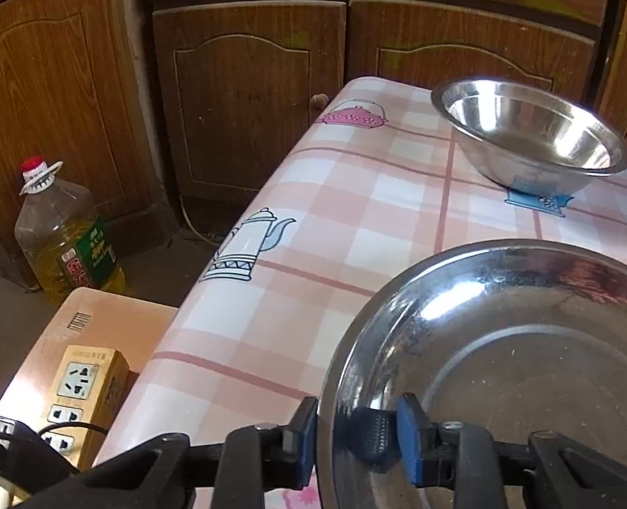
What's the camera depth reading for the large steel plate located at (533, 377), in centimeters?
16.9

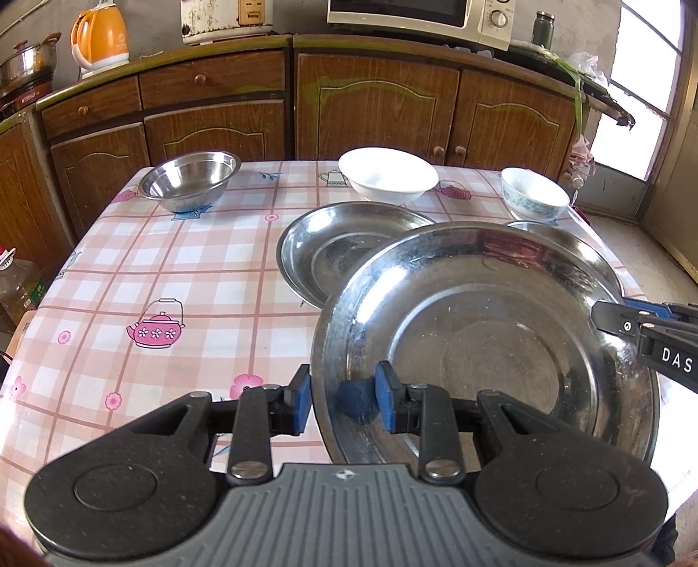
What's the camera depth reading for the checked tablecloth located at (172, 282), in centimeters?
34.7

